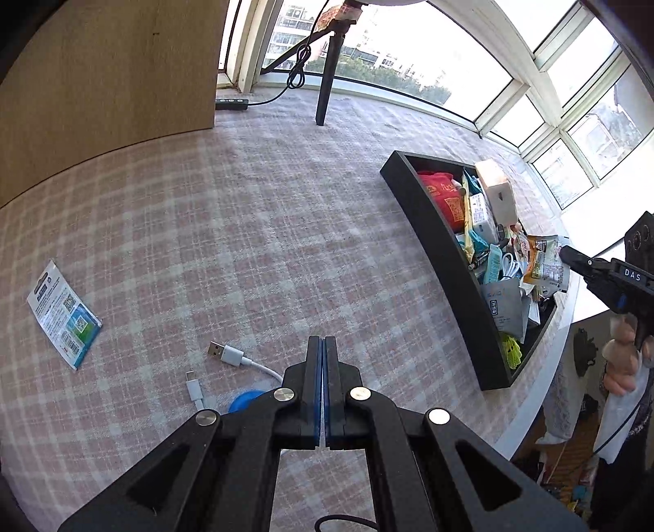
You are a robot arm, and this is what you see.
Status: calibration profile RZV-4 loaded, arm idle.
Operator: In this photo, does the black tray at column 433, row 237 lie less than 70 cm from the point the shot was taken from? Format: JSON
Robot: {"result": true}
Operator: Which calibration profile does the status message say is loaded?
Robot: The loaded calibration profile is RZV-4.
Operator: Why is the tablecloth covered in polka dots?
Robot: It isn't; it has a plaid pattern.
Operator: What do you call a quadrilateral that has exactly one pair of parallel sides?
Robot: It is called a trapezoid, or a trapezium in British English.
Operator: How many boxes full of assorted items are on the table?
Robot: One.
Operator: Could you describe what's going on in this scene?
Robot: A black gripper reaches over a table covered with a plaid cloth, where a white cable and a small printed packet lie. A dark box full of assorted packets and small items sits near large windows, and a person at the right holds a black handheld device.
